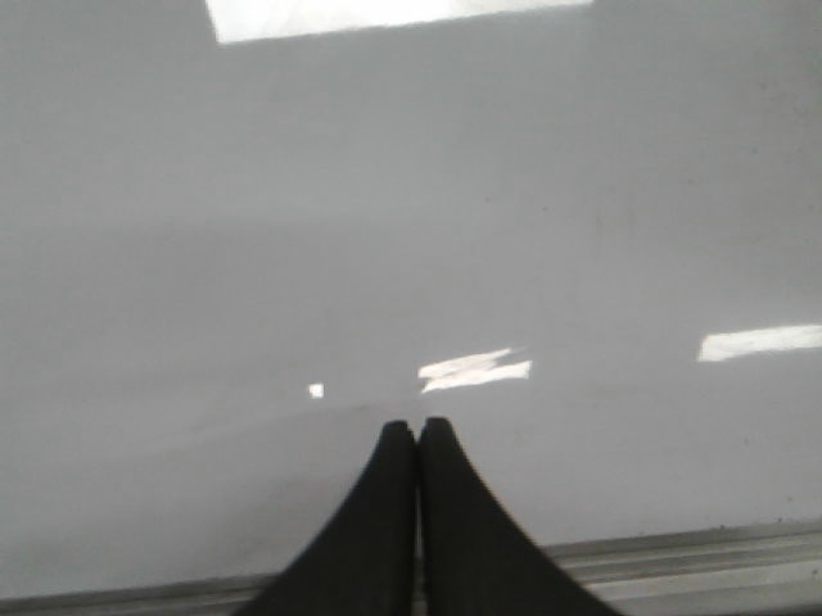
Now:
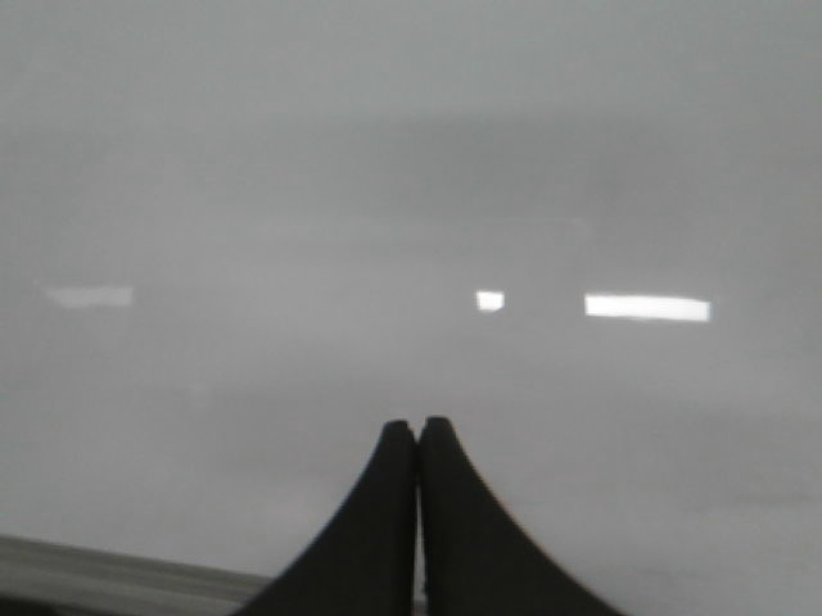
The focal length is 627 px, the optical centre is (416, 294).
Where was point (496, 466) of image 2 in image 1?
[203, 389]
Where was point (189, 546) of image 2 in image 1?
out of view
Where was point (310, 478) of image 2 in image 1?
out of view
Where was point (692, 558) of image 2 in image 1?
hidden
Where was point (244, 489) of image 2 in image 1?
out of view
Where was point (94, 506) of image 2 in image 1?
out of view
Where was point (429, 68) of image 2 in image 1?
out of view
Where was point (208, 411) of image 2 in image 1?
out of view
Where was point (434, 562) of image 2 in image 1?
on the gripper
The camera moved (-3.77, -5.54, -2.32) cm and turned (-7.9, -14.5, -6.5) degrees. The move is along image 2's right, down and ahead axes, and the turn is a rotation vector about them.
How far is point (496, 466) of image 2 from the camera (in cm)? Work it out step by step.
Match in image 1: (203, 389)
Lens distortion: small
Without the rotation = (203, 389) rotated by (7.9, 14.5, 6.5) degrees = (366, 284)
Parallax in y = 284 - 466 = -182 px
Pixels from centre = 284 - 294 = -10 px
Depth = (focal length × move down - pixels from centre × move ahead) / parallax = (627 × (-5.54) - (-10) × (-2.32)) / (-182) = (-3473.58 - 23.2) / (-182) = -3496.78 / (-182) = 19.2 cm
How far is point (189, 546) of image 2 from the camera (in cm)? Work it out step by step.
Match in image 1: out of view, so can't triangulate
Depth by eye ≈ 20.6 cm
